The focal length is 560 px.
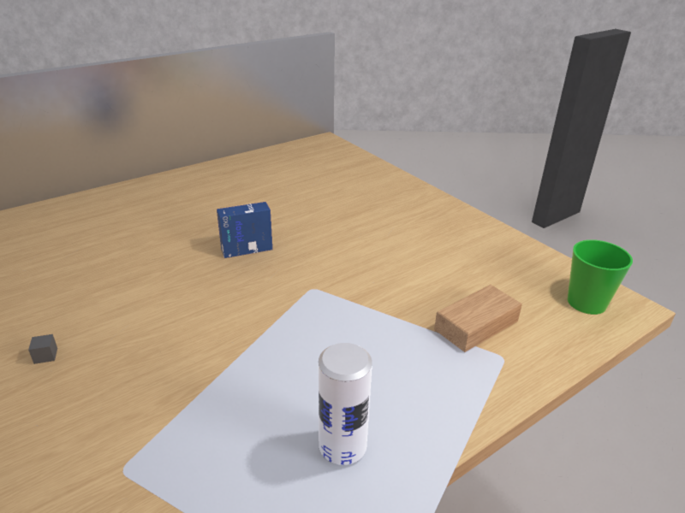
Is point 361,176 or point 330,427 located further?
point 361,176

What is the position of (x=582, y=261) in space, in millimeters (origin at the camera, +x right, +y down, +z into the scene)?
(338, 7, 787)

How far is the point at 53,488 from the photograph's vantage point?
22.54 inches

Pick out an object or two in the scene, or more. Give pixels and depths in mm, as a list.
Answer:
- can (343, 402): 544 mm
- block (43, 349): 712 mm
- cup (595, 280): 788 mm

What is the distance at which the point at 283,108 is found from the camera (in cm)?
132.5

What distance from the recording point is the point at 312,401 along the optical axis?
67.6 centimetres

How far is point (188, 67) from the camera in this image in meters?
1.15

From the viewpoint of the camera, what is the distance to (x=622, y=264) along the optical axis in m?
0.82

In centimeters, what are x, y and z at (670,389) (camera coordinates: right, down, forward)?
(115.6, 47.0, 197.6)

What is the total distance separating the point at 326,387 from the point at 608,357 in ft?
1.40

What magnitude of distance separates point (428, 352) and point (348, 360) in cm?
23.5

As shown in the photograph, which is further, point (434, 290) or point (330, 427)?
point (434, 290)

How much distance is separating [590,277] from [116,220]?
81.3 cm

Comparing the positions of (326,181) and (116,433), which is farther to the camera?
(326,181)

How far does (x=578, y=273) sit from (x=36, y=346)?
739 mm

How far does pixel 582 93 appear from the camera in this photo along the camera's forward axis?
8.366ft

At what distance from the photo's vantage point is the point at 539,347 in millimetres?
765

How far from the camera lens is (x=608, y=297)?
80.7 centimetres
